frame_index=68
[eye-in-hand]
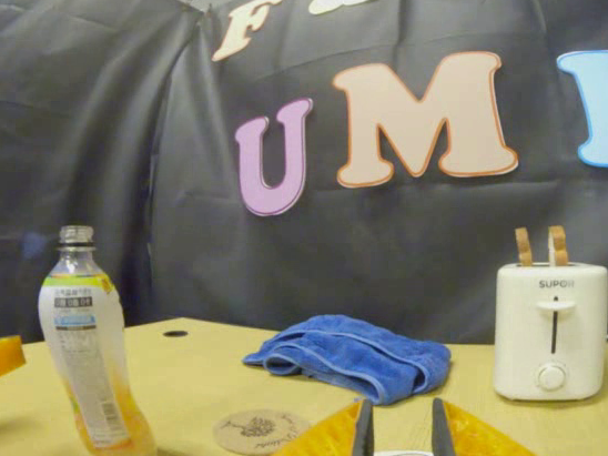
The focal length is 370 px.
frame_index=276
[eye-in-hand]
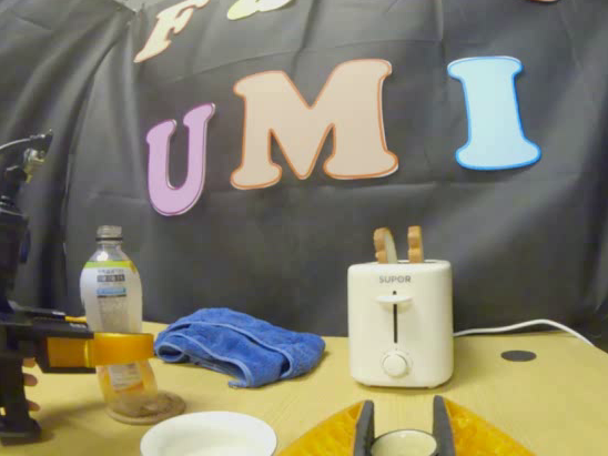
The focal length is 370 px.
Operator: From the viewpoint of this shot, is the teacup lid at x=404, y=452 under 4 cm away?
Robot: No
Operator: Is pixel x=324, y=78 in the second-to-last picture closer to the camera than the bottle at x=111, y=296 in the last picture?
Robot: No
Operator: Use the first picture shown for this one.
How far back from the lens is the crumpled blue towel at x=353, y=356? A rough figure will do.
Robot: 44 cm
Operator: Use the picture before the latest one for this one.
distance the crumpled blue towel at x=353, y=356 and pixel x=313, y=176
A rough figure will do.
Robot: 57 cm
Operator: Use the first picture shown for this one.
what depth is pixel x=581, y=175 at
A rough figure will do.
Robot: 53 cm
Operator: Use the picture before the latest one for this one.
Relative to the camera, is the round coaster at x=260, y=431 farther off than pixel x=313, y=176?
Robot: No
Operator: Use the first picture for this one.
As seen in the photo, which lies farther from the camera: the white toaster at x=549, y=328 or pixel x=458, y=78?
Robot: Pixel x=458, y=78
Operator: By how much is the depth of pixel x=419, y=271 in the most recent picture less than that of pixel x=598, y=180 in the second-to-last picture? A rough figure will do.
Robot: 11 cm
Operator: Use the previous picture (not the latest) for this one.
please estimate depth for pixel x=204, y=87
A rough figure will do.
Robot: 122 cm
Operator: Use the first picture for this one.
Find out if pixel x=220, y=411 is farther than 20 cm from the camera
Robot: Yes
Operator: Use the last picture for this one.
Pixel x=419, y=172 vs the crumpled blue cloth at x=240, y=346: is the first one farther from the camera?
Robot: Yes
